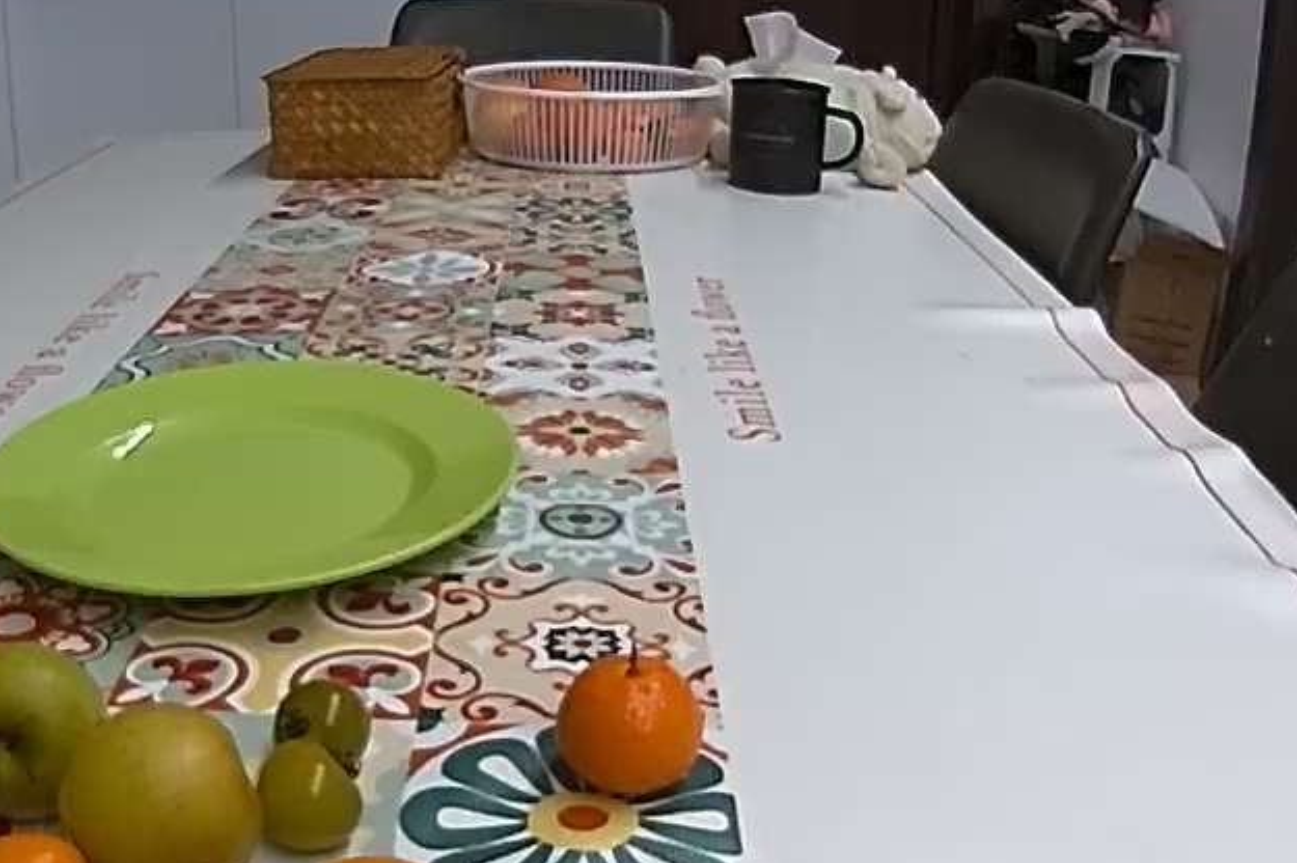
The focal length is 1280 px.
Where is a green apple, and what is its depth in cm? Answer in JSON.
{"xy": [19, 731], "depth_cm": 31.9}
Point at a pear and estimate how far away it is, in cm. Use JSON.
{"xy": [158, 803], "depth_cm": 29.0}
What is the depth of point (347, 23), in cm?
204.7
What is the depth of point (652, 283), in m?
0.794
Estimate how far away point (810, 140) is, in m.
1.032
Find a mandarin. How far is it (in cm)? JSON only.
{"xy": [625, 727], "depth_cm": 33.5}
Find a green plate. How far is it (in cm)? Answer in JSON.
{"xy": [247, 478], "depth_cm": 52.8}
